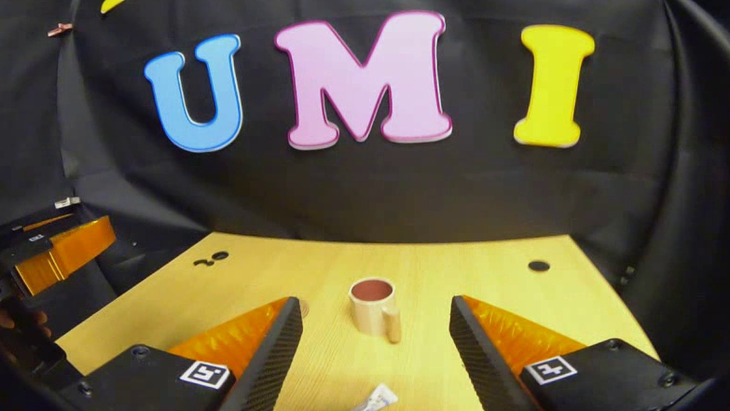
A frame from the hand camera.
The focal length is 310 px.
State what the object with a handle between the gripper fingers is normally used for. Drinking hot drinks
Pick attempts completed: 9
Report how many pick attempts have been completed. 9 pick attempts
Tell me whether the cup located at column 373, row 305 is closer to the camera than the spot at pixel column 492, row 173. yes
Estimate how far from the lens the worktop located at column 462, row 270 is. 631 millimetres
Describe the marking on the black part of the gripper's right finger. It has a square black-and-white marker on it.
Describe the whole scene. A pale wooden table stands in front of a black cloth backdrop with large blue, pink and yellow letters on it. A pinkish mug sits on the table between two black and orange gripper fingers. Part of another black and orange device is visible at the left edge.
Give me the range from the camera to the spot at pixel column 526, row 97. 535 millimetres
